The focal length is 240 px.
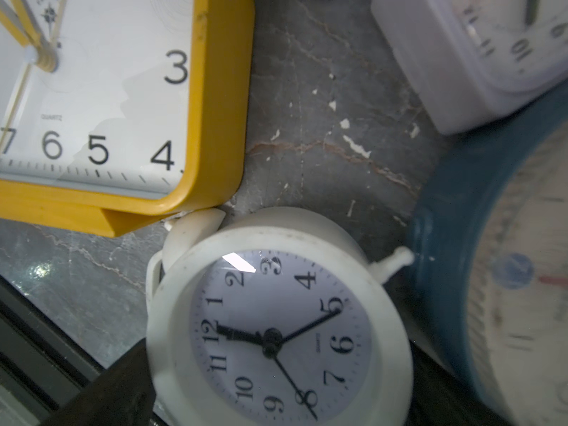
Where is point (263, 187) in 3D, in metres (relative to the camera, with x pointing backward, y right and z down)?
(-0.111, -0.010, -0.011)

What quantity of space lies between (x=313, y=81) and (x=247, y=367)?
0.11 metres

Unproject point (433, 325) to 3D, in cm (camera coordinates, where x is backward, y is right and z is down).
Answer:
(-7.9, 4.8, 3.4)

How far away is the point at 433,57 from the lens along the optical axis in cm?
8.0

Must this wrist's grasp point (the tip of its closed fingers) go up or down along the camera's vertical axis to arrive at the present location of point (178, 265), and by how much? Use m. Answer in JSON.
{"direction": "up", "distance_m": 0.035}

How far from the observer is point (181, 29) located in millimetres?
79

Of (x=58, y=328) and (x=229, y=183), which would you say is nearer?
(x=229, y=183)

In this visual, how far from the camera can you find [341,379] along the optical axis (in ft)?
0.27

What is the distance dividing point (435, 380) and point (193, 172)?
0.09m

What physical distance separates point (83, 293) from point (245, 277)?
11.8 cm

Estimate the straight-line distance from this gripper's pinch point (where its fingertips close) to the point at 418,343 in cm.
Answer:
6.4

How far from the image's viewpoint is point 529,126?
0.07m

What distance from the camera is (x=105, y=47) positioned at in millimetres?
85

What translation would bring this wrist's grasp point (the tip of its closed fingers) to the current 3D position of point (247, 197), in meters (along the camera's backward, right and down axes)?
(-0.017, -0.014, -0.057)

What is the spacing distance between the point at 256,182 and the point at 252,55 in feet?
0.17

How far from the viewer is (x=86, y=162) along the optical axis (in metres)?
0.09

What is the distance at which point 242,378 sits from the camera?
8.6 cm

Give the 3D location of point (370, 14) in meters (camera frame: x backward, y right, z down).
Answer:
(-0.097, 0.035, -0.075)

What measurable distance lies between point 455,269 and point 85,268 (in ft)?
0.57

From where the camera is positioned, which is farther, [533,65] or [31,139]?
[31,139]

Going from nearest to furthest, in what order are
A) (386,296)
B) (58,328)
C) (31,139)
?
1. (386,296)
2. (31,139)
3. (58,328)

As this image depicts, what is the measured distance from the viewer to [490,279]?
6.9 centimetres

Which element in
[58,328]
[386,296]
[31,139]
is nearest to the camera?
[386,296]

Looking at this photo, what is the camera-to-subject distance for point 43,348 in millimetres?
141

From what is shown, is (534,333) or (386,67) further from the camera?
(386,67)

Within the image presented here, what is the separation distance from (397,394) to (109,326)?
5.77 inches

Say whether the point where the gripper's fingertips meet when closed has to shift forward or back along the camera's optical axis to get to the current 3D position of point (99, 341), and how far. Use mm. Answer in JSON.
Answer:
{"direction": "forward", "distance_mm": 39}
